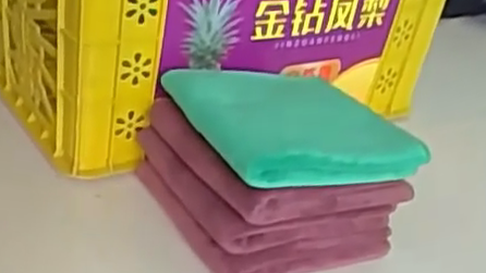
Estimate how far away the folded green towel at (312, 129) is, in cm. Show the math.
Edge pixels: (162, 75), (429, 160)
Physical size ~ 23.7 cm
Size in pixels = sqrt((429 - 162)**2 + (160 - 75)**2) = 280 px
Focal length ~ 750 px
Depth = focal length * physical size / size in pixels = 750 * 23.7 / 280 = 63.5 cm
